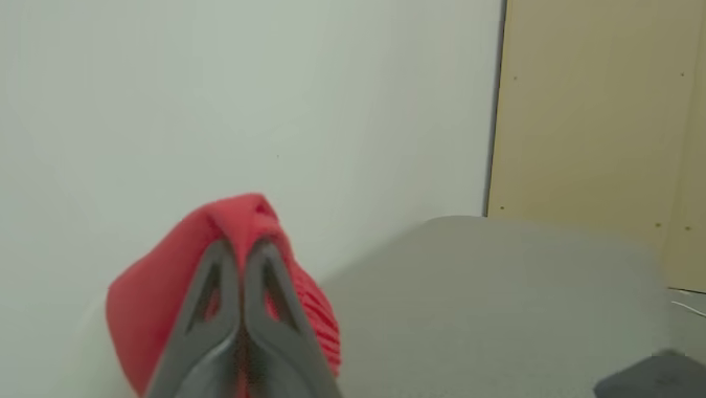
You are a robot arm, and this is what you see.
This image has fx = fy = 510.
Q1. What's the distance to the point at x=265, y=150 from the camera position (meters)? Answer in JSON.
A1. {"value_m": 0.839}

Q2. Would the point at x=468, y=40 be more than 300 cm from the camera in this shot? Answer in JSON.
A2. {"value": false}

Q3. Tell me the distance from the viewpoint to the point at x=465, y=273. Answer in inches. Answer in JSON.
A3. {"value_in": 40.0}

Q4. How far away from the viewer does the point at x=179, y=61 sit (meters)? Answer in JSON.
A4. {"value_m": 0.648}

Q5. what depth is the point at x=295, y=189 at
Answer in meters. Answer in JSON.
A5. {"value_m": 0.927}

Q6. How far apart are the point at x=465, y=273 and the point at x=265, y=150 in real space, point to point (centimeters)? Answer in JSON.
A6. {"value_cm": 44.7}

